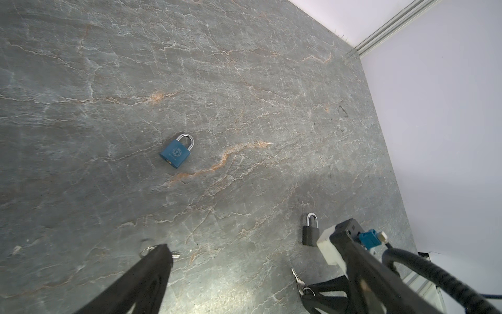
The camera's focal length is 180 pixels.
Q: Along the approach axis only, how far from the fingertips to the blue padlock seen at [175, 153]? [centimetres] Roughly is fine.
A: 13 centimetres or so.
Q: Relative to my gripper, is the blue padlock seen at [175, 153] on the left or the right?
A: Looks like left.
